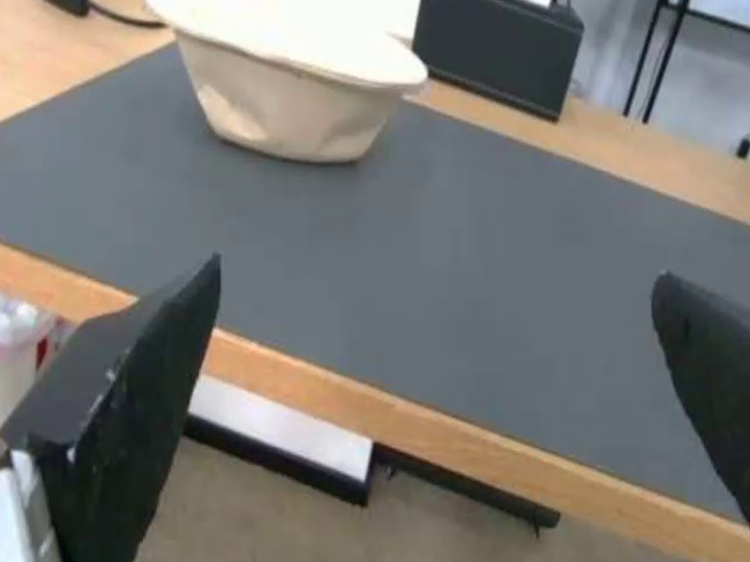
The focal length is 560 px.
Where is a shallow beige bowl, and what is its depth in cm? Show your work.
Pixel: (289, 85)
Edge pixels: (183, 65), (423, 86)
Span in the image = √((423 - 183)² + (86 - 65)²) = 241 px
Real span ≈ 17.7 cm
Depth = focal length × real span / span in the image = 560 × 17.7 / 241 = 41.1 cm
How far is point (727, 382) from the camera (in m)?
0.104
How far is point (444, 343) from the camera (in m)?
0.334
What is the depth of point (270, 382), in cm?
30.2
